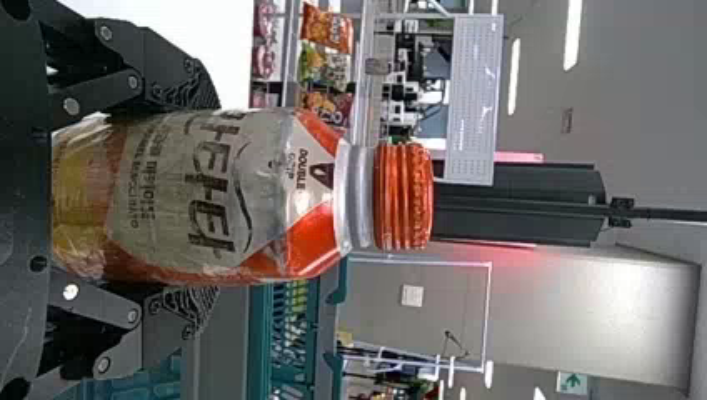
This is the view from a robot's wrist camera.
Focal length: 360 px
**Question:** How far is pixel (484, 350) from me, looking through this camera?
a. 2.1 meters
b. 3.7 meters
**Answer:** a

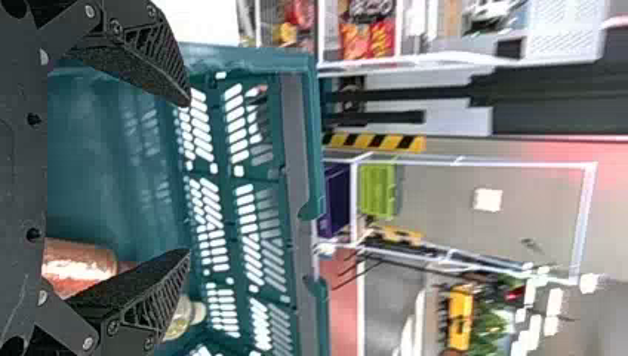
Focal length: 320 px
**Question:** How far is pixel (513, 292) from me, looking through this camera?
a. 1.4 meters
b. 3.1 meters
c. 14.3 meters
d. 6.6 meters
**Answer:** d

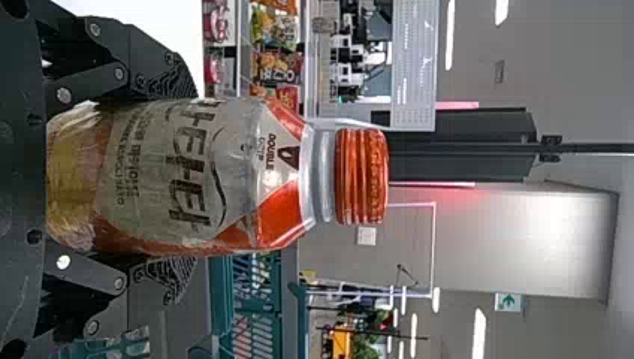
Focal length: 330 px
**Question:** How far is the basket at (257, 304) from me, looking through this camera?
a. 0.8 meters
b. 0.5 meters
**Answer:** b

